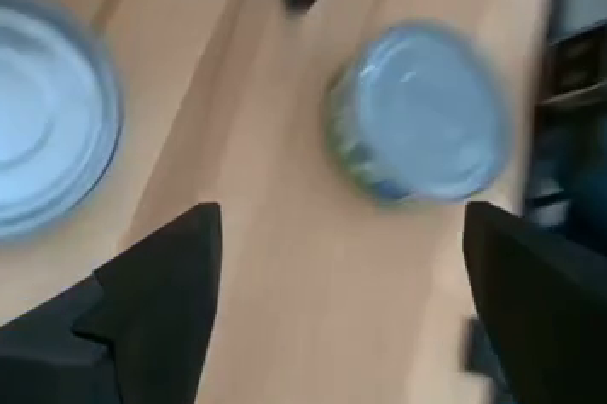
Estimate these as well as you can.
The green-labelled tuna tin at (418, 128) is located 6.1 in from the end effector's fingertips.
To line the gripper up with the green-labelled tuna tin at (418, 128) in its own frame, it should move 2.0 in to the right and 1.1 in down.
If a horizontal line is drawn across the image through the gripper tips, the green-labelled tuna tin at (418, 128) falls above it.
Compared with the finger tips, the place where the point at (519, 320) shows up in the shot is lower.
